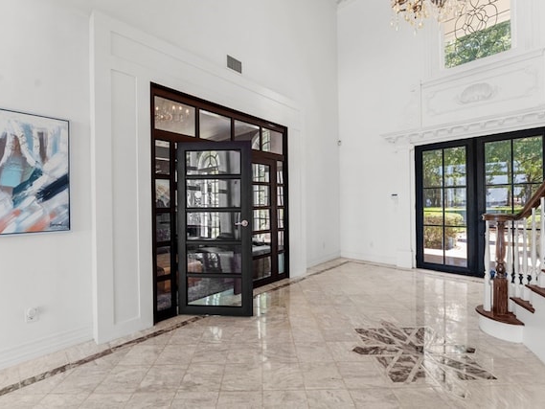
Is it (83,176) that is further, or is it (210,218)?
(210,218)

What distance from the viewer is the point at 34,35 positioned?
2.71 metres

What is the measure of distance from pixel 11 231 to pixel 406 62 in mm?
6952

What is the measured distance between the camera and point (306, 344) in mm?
3028

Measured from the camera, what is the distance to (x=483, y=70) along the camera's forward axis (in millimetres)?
5498

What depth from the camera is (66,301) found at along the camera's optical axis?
115 inches

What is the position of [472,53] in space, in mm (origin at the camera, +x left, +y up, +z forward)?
(-3611, 2735, 5704)

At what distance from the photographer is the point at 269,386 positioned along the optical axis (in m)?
2.33

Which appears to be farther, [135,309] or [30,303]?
[135,309]

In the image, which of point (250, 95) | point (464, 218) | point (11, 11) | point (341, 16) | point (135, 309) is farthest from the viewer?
point (341, 16)

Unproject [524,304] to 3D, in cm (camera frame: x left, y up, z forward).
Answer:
(-240, -95, 303)

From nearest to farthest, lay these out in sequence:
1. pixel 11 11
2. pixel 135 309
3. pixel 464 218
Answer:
1. pixel 11 11
2. pixel 135 309
3. pixel 464 218

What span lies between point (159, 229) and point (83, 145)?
122 centimetres

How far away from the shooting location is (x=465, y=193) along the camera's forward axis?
573 centimetres

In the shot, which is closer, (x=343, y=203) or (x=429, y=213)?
(x=429, y=213)

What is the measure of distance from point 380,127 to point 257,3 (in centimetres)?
350

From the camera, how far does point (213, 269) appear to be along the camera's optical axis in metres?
3.88

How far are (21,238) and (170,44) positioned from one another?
8.54 feet

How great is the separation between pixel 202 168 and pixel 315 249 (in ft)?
11.7

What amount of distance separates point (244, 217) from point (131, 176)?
1373mm

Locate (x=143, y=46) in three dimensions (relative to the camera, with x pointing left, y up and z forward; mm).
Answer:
(1413, 1726, 3350)

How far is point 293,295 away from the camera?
4604 millimetres

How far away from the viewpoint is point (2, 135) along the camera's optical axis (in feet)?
8.21
